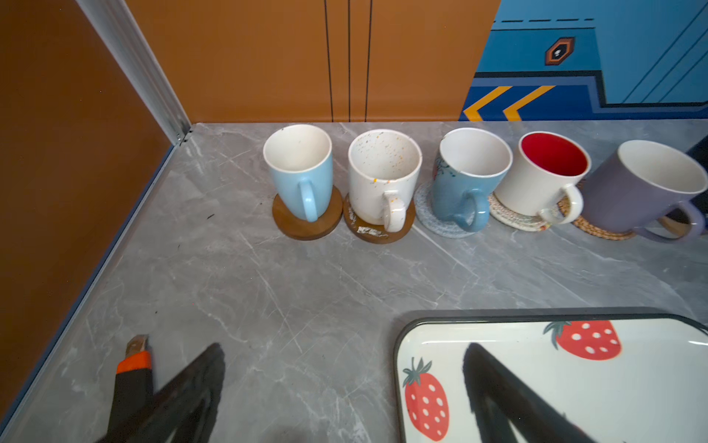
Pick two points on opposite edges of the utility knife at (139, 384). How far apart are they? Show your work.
Actual size ≈ 3.8 cm
Edges: (114, 381), (153, 386)
Apparent size = sqrt((153 - 114)^2 + (386 - 381)^2) = 39 px
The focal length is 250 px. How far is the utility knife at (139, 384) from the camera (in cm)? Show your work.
Depth = focal length * actual size / apparent size = 250 * 3.8 / 39 = 24.4 cm
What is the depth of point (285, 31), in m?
0.424
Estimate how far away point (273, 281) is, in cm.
32.7
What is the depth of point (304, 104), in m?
0.524
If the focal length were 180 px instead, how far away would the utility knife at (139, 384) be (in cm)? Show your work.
Depth = focal length * actual size / apparent size = 180 * 3.8 / 39 = 17.5 cm
